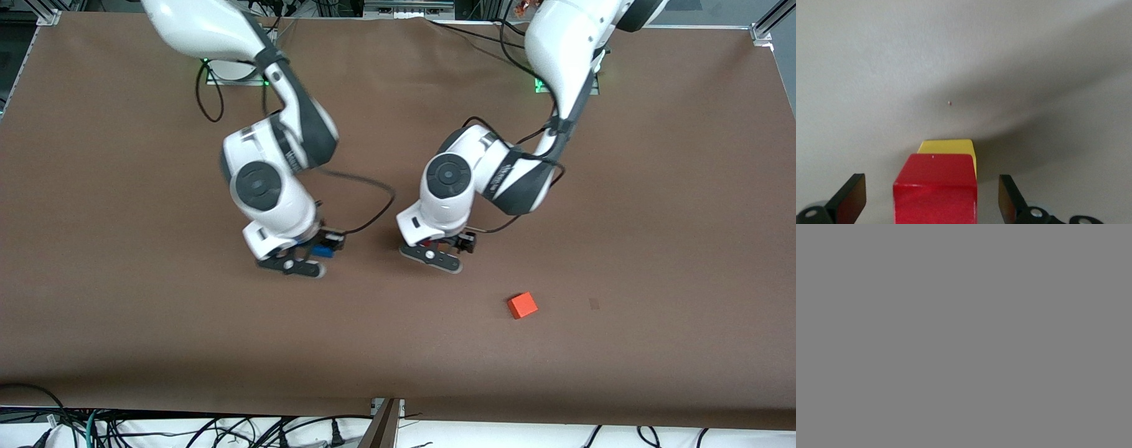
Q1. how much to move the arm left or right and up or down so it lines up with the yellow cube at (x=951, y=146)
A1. Correction is 14mm right and 7mm up.

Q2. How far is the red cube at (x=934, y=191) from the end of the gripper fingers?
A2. Estimated at 34mm.

